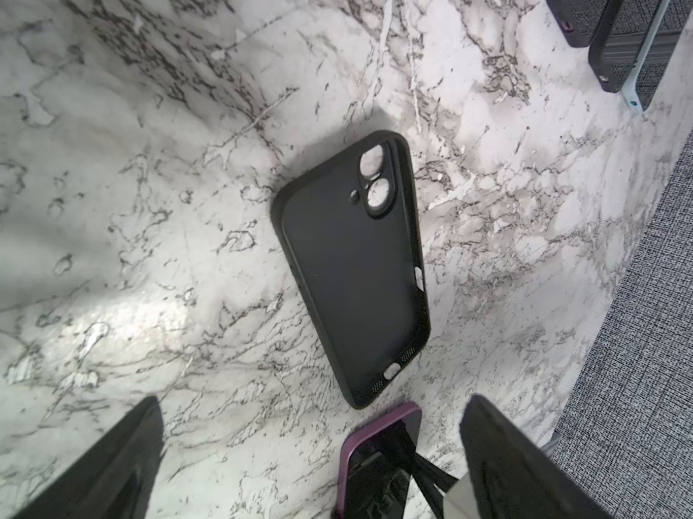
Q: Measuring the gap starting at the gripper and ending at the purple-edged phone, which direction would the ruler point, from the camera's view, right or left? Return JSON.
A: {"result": "right"}
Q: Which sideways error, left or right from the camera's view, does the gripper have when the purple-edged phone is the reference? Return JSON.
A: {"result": "left"}
